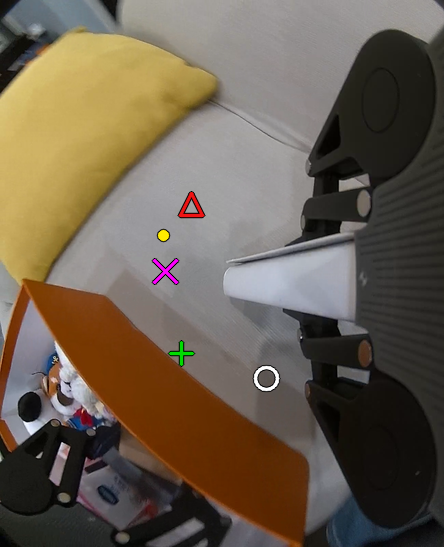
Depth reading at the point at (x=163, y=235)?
28.0 cm.

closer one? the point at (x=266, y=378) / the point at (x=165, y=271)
The point at (x=266, y=378).

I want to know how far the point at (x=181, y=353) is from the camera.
24.4 cm.

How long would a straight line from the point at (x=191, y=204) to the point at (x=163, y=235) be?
4.8 cm.

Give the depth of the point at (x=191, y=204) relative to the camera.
28.1 cm.

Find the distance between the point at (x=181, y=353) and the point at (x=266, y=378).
8.8 cm.

